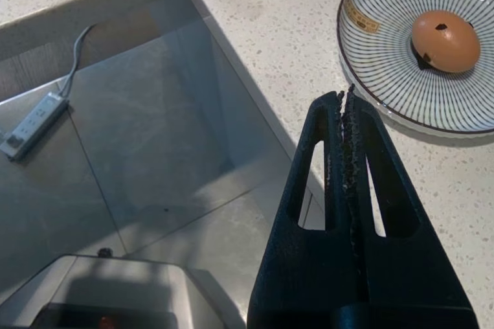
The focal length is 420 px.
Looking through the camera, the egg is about 32.0 cm away.
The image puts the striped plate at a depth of 34.1 cm.
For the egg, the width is 5.7 cm.
